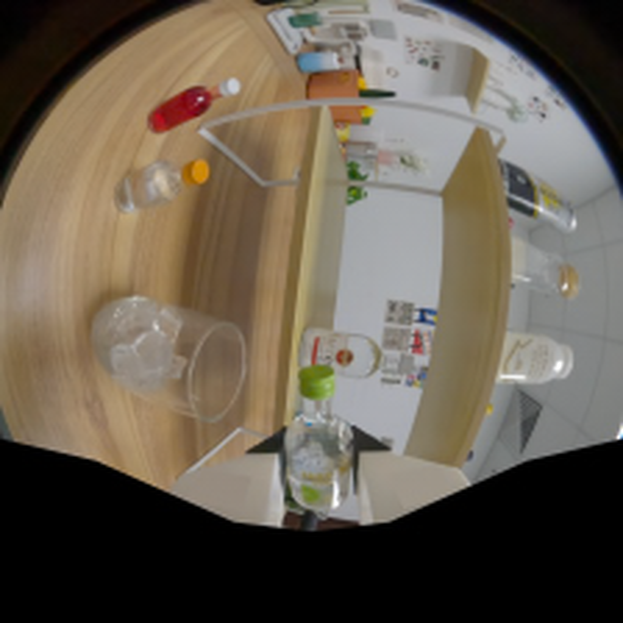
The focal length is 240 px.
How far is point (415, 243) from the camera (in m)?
1.840
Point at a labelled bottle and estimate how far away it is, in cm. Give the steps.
Pixel: (346, 354)
Endpoints: (302, 347), (379, 360)
Apparent size = √((379 - 302)² + (360 - 347)²) = 78 px
Physical size ≈ 6.5 cm
Depth = focal length · physical size / apparent size = 240 · 6.5 / 78 = 20.0 cm
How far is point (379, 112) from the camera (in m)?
0.869
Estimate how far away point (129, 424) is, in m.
0.182
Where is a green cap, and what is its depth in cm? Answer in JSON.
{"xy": [315, 382], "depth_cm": 9.9}
